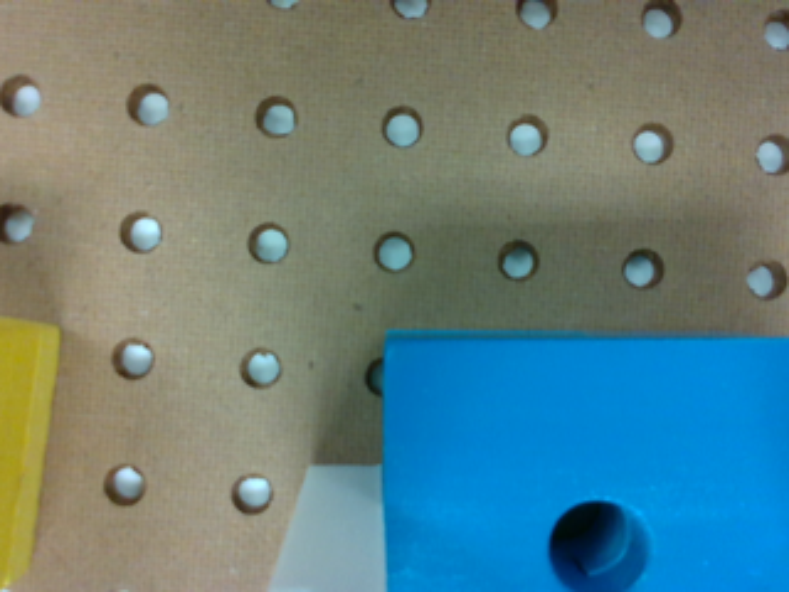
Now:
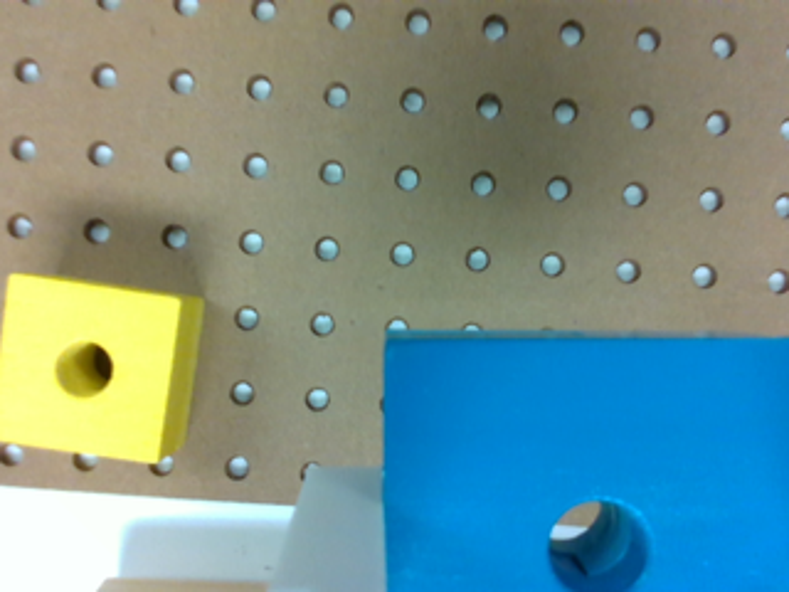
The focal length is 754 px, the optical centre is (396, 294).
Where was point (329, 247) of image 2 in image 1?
[272, 241]
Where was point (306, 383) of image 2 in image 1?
[234, 467]
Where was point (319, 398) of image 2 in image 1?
[255, 492]
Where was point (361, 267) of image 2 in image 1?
[325, 274]
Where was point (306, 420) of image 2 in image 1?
[234, 528]
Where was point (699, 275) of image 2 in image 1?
out of view
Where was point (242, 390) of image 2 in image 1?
[125, 480]
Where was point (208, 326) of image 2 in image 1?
[68, 373]
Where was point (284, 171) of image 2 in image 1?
[197, 114]
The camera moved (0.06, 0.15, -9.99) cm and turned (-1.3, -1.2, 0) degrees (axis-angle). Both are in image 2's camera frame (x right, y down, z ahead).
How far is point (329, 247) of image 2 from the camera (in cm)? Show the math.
Same point in image 1: (272, 241)
Lens distortion: small
Without the rotation = (272, 241) rotated by (1.3, 1.2, 0) degrees = (288, 224)
Parallax in x = 288 − 329 = -41 px
Pixels from centre = 288 − 396 = -108 px
Depth = (focal length × move right − pixels from centre × move ahead) / parallax = (754 × 0.06 − (-108) × (-9.99)) / (-41) = (45.24 − 1078.92) / (-41) = -1033.68 / (-41) = 25.2 cm
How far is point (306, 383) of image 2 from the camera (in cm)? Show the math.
Same point in image 1: (234, 467)
Lens distortion: small
Without the rotation = (234, 467) rotated by (1.3, 1.2, 0) degrees = (251, 448)
Parallax in y = 448 − 383 = 65 px
Pixels from centre = 448 − 294 = 154 px
Depth = (focal length × move down − pixels from centre × move ahead) / parallax = (754 × 0.15 − 154 × (-9.99)) / 65 = (113.1 − (-1538.46)) / 65 = 1651.56 / 65 = 25.4 cm
